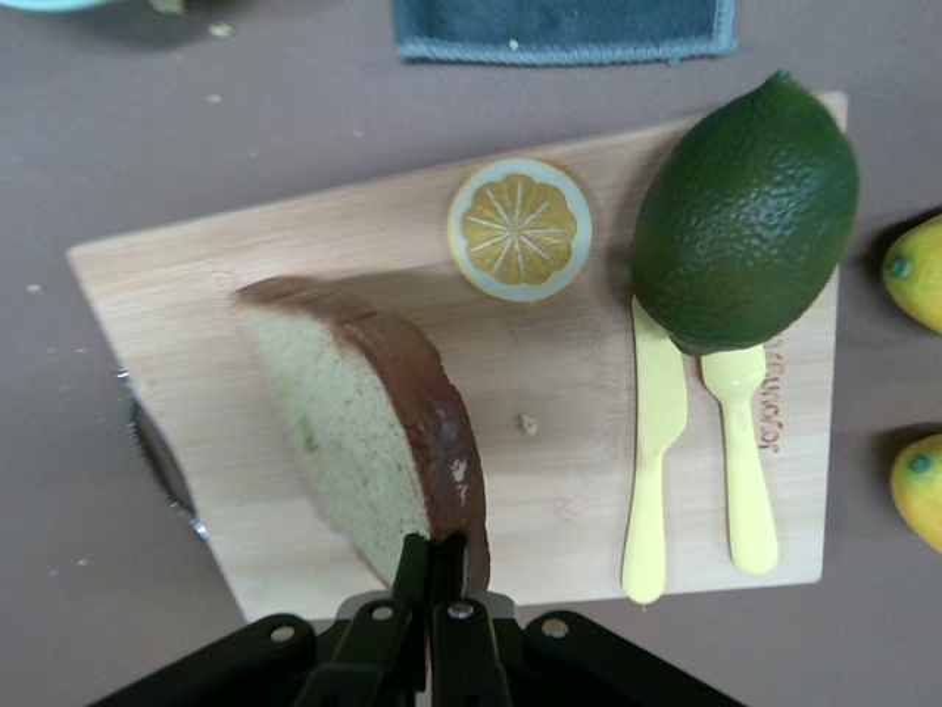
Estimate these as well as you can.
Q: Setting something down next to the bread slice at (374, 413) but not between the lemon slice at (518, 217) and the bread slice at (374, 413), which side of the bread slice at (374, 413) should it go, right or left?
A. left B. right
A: A.
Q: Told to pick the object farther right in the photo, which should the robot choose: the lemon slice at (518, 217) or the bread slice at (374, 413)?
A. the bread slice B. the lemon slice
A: B.
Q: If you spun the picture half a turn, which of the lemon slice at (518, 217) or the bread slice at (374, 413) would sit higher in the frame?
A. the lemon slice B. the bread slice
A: B.
